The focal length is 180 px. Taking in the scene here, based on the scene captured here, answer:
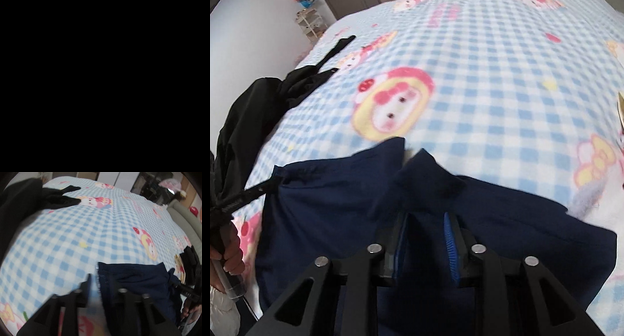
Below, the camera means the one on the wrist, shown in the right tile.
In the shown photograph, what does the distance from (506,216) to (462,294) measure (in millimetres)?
60

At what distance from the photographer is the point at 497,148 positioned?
0.138m

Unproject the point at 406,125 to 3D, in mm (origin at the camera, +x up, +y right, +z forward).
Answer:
(46, -11, 186)

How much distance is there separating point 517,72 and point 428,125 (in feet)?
0.463

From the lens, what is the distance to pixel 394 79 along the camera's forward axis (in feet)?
0.732

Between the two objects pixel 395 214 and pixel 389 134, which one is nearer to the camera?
pixel 395 214

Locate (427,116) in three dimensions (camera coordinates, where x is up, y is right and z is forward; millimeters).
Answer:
(55, 11, 183)

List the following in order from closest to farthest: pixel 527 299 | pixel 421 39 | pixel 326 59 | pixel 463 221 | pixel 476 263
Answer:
pixel 527 299, pixel 476 263, pixel 463 221, pixel 421 39, pixel 326 59

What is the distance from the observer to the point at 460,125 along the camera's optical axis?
0.538 feet

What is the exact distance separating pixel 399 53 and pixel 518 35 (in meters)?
0.217

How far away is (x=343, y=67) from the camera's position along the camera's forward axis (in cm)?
40.5

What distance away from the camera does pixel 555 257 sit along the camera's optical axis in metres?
0.079

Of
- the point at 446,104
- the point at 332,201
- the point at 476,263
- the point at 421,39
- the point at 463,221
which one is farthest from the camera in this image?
the point at 421,39

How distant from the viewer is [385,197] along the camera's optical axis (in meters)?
0.137

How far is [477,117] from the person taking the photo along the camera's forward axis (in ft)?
0.533

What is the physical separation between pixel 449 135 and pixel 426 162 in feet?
0.147

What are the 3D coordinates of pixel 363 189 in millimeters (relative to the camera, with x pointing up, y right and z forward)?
(-19, -47, 152)

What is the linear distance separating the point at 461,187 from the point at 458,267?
0.069 meters

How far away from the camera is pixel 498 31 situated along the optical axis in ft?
0.746

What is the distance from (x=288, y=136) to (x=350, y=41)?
20.11 inches

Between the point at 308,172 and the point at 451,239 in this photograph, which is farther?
the point at 308,172

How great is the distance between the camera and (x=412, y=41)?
0.264 metres

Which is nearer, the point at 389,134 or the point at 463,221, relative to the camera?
the point at 463,221
